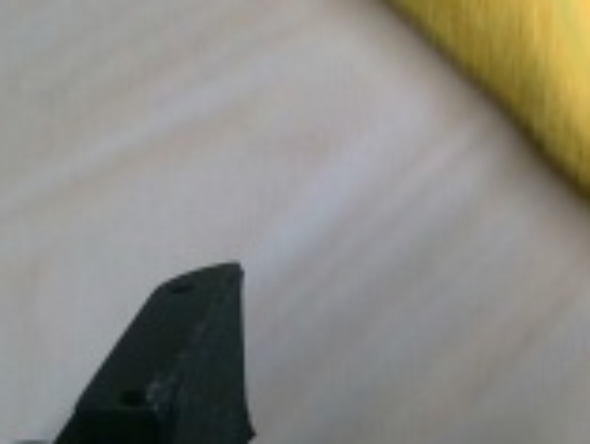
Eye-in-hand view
depth from camera for the spot at (x=46, y=141) -> about 15.1 cm
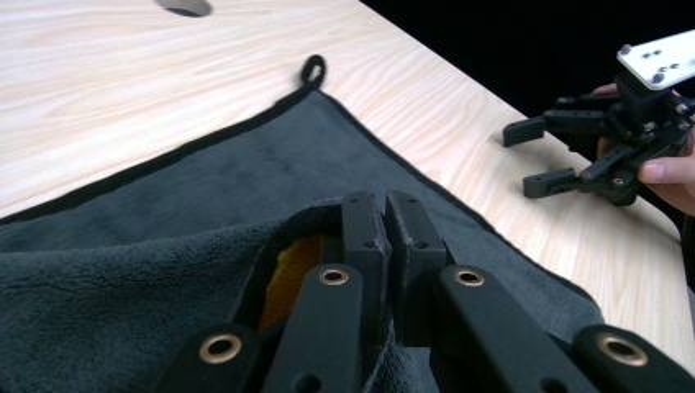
depth from camera for the spot at (x=23, y=315) -> about 12.1 cm
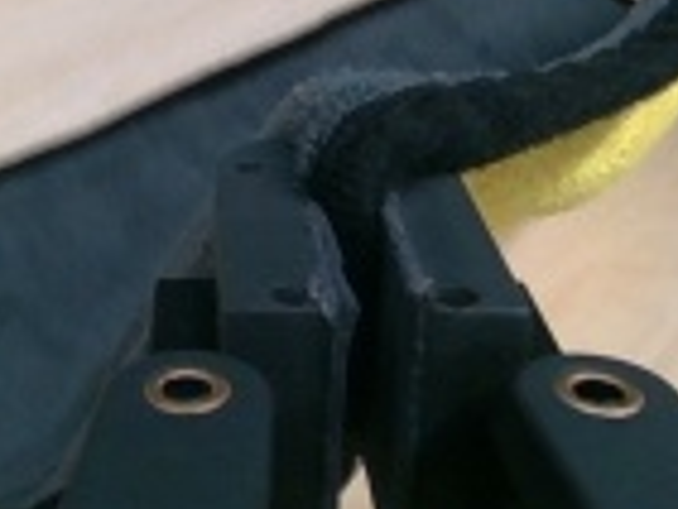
depth from camera for the spot at (x=290, y=352) -> about 8.0 cm
